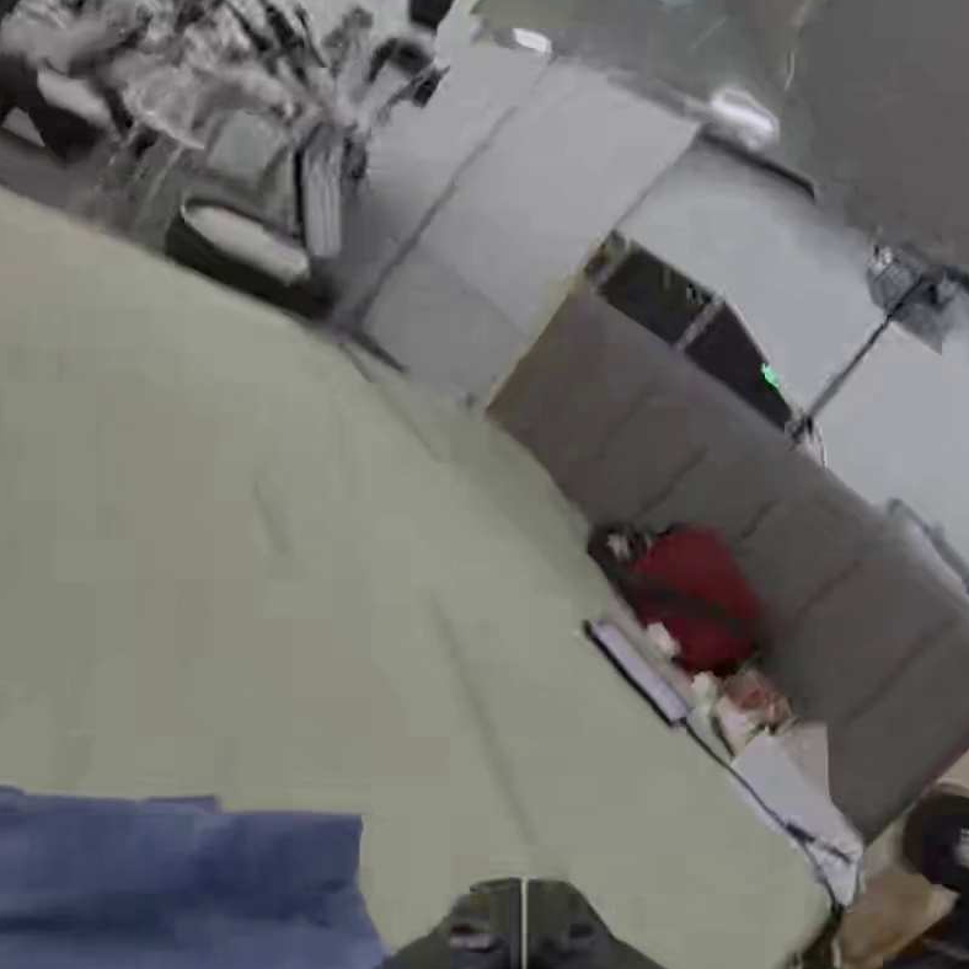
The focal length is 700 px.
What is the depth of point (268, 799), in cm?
31.7
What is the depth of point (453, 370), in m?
3.120
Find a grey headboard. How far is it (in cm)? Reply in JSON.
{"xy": [877, 641], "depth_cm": 95.2}
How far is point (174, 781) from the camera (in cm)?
28.4
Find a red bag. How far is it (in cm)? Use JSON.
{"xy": [689, 582], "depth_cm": 102.4}
